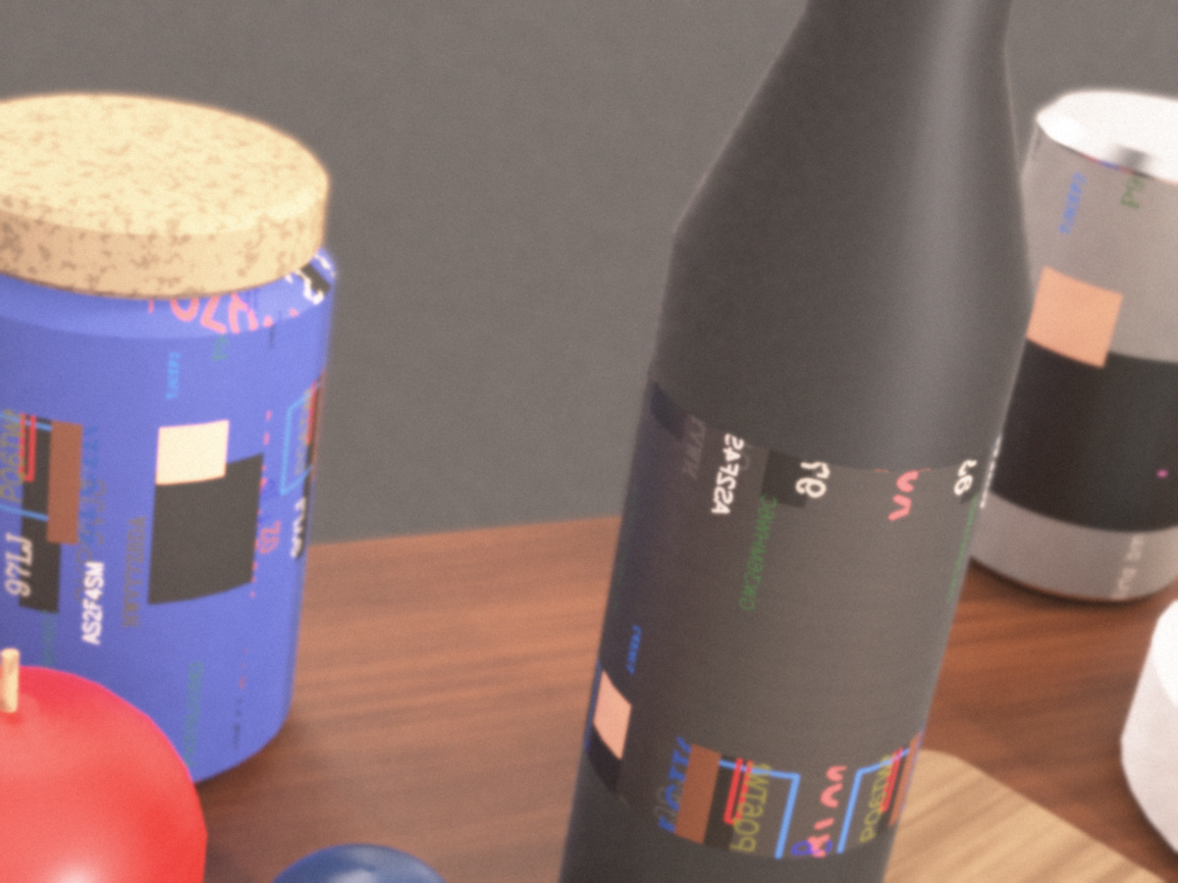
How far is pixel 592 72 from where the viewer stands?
328.8 cm

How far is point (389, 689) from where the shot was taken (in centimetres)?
45.2

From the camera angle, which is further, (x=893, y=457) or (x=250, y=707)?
(x=250, y=707)

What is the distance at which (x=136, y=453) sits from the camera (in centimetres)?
36.3

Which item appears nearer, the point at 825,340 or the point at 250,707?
the point at 825,340

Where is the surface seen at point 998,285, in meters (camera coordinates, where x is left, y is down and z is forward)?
(-0.063, -0.024, 0.314)

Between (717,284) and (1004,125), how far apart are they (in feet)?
0.165

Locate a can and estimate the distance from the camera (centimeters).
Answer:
(1094,363), 50.5 centimeters

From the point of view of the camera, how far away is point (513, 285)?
2394mm

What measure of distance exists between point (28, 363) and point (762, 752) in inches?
5.63

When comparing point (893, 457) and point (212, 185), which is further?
point (212, 185)

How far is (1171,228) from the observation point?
487 mm

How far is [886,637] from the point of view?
0.333 meters

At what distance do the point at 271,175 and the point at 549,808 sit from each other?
14.2 cm

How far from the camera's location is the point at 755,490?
32.1 centimetres

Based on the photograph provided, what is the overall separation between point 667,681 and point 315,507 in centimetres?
151.5

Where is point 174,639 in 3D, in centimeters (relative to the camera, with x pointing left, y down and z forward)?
(7.8, 3.7, 38.3)

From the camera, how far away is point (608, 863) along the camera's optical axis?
1.192ft
